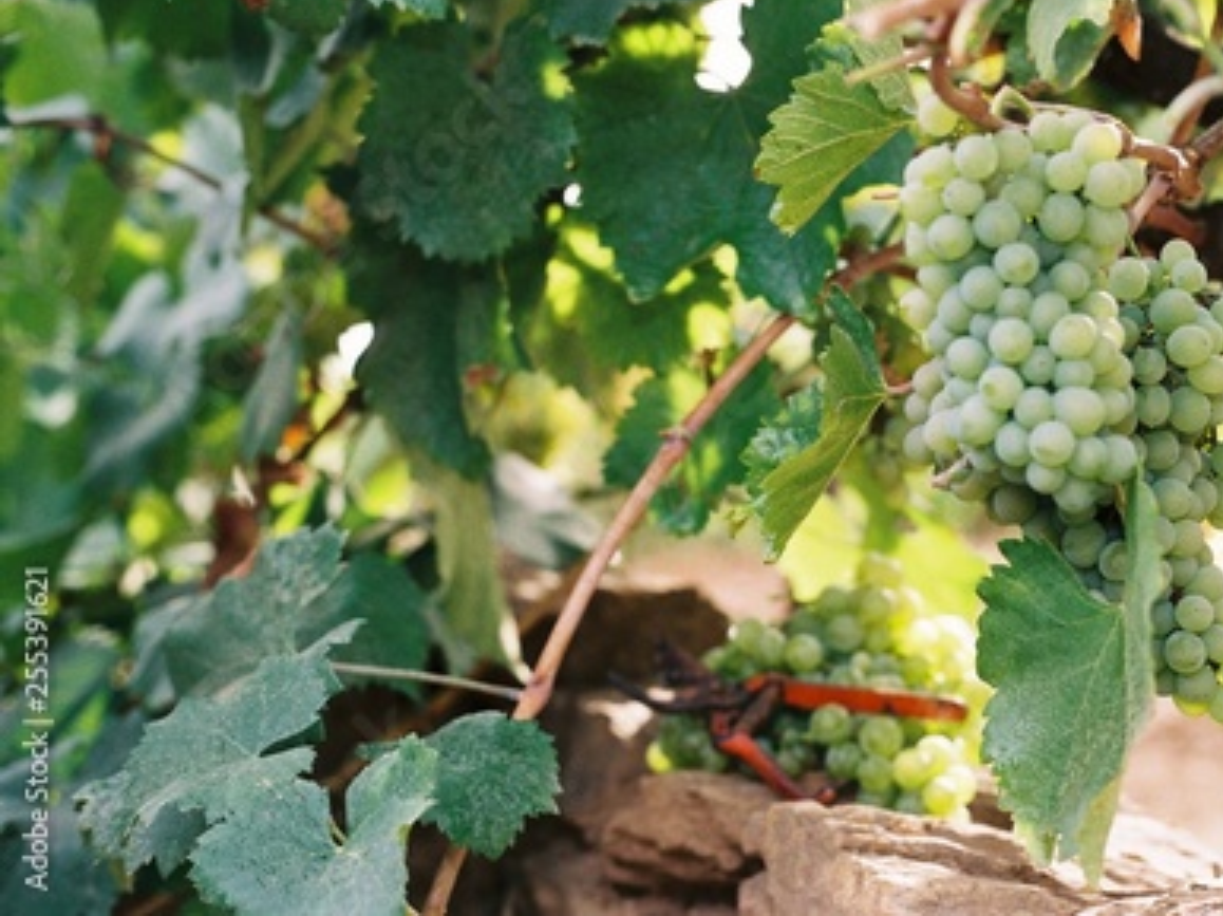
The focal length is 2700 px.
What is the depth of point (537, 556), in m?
1.554
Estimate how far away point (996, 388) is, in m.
0.897
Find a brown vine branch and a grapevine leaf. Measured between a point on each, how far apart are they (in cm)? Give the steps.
Brown vine branch: at (635, 518), depth ≈ 111.8 cm
Grapevine leaf: at (1066, 686), depth ≈ 93.3 cm
Gap across the image ≈ 16.7 cm
Depth gap = 111.8 - 93.3 = 18.5 cm
Total distance = √(gap across the image² + depth gap²) = √(16.7² + 18.5²) = 24.9 cm
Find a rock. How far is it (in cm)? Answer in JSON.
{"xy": [888, 866], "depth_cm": 103.0}
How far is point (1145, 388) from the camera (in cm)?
93.5
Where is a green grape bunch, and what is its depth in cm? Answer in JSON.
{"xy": [1085, 375], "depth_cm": 88.9}
